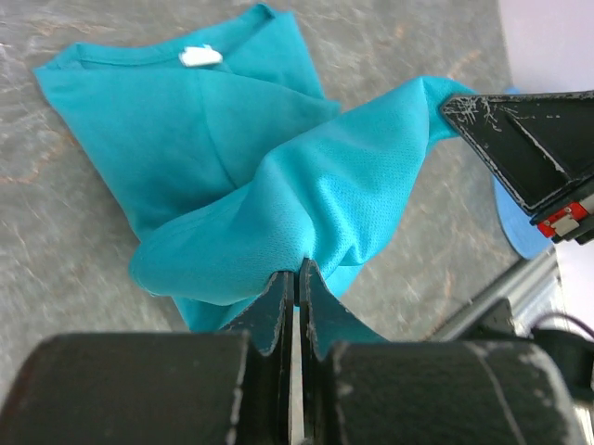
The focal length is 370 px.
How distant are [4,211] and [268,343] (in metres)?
0.233

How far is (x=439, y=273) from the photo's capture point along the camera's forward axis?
47.1 centimetres

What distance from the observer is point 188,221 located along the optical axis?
20.2cm

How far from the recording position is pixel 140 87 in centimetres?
25.5

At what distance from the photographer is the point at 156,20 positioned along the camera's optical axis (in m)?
0.272

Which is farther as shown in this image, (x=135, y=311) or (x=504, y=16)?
(x=504, y=16)

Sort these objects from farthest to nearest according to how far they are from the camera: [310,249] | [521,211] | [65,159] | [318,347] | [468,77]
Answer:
[521,211] > [468,77] > [65,159] > [310,249] > [318,347]

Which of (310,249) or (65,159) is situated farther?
(65,159)

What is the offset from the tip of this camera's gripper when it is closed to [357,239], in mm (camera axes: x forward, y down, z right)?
(17, -11, 27)

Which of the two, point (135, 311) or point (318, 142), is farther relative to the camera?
point (135, 311)

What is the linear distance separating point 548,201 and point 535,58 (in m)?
0.548

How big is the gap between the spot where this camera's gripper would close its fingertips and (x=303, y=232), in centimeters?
1.5

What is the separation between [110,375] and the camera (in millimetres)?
31

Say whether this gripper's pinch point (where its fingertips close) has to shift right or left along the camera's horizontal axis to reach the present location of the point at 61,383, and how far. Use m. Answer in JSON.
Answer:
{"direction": "left", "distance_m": 0.019}

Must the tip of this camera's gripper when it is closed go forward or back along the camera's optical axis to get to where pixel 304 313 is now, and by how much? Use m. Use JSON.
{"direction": "back", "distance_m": 0.058}

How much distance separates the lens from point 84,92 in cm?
23.6

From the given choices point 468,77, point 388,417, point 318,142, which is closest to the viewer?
point 388,417

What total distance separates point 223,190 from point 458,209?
1.152 ft

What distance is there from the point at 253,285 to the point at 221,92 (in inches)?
7.75

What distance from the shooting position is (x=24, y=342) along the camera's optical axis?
8.82 inches

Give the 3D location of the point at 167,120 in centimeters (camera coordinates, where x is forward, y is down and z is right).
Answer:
(26.4, -7.6, -9.8)

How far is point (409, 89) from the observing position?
0.677 feet

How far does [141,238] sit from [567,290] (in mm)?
762

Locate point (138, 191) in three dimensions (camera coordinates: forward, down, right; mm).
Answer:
(255, -23, -115)

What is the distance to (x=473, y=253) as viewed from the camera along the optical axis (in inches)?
20.47

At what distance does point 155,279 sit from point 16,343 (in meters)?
0.112

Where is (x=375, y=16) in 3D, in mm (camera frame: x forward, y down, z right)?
(409, -236, 83)
